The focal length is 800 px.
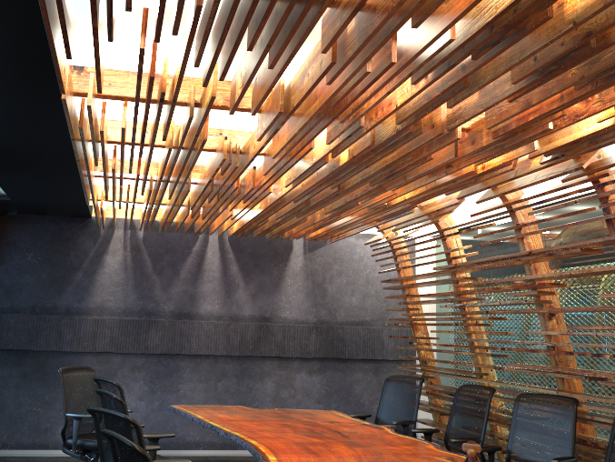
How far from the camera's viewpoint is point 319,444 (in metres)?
6.46

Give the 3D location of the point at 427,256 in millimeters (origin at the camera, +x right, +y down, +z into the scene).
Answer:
(1317, 263, 8876)

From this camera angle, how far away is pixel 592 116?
16.5ft

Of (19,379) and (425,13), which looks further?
(19,379)

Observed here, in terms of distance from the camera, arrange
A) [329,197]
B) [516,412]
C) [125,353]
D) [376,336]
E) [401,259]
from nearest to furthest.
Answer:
[516,412] < [329,197] < [401,259] < [125,353] < [376,336]

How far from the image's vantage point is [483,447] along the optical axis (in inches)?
261

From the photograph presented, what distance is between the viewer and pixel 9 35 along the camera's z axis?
153 inches

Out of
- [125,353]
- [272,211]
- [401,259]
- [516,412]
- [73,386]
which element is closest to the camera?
[516,412]

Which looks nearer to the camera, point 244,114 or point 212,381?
point 244,114

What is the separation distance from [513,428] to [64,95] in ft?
14.7

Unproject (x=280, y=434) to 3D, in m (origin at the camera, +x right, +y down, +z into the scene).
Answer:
(-0.23, 1.68, 6.99)

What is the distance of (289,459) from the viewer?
566 cm

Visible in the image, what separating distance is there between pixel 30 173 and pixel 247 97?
10.8 feet

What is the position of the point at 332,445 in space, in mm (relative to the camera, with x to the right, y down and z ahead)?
(196, 1627, 6440)

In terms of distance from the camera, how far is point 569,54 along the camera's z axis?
3.60m

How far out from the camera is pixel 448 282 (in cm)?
869

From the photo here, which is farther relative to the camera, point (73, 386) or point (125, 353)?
point (125, 353)

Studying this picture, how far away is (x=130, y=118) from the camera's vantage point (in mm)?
7536

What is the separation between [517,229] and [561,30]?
407cm

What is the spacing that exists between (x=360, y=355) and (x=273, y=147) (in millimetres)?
6375

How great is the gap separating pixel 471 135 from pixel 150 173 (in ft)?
12.2

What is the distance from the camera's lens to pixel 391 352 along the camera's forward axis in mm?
11885

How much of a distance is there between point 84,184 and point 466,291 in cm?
385
